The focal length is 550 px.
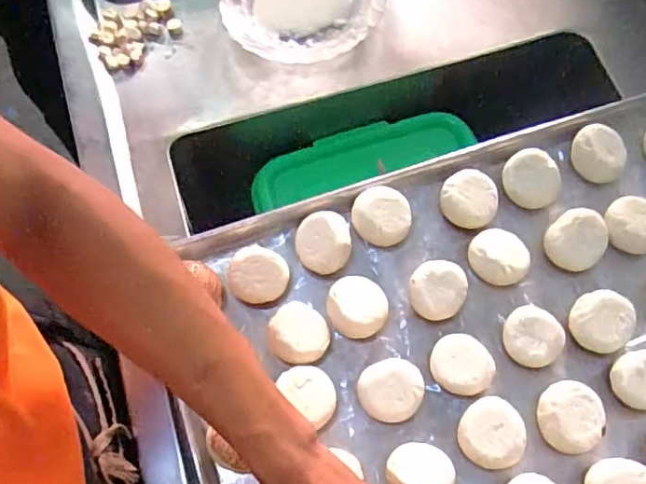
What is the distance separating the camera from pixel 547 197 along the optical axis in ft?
1.838

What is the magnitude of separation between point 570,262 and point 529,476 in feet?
0.702

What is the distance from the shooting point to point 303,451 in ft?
1.216

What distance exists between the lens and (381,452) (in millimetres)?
479

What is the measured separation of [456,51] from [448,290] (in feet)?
1.030

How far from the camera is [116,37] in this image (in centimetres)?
69.1

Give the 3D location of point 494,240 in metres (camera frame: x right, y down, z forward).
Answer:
(0.167, 0.001, 0.537)

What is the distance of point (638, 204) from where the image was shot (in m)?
0.551

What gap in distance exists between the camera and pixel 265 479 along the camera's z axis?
36.4 cm

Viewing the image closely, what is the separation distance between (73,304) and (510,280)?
0.382 meters

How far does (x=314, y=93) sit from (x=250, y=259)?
242 millimetres

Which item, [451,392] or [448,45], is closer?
[451,392]

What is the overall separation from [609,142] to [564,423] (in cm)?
30.5

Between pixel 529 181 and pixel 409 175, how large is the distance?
11.8cm

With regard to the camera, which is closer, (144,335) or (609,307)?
(144,335)

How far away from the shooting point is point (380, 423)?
1.607 feet

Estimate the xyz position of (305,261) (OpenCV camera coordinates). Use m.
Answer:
(-0.016, 0.021, 0.533)

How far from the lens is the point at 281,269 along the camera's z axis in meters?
0.524

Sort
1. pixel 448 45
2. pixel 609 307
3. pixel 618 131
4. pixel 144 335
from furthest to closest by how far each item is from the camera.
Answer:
pixel 448 45
pixel 618 131
pixel 609 307
pixel 144 335

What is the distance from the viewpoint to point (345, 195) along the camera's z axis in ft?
1.863

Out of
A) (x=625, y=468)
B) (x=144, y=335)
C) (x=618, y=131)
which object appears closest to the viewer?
(x=144, y=335)

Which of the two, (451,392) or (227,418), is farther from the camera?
(451,392)

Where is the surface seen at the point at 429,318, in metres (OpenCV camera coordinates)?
(0.102, 0.075, 0.519)
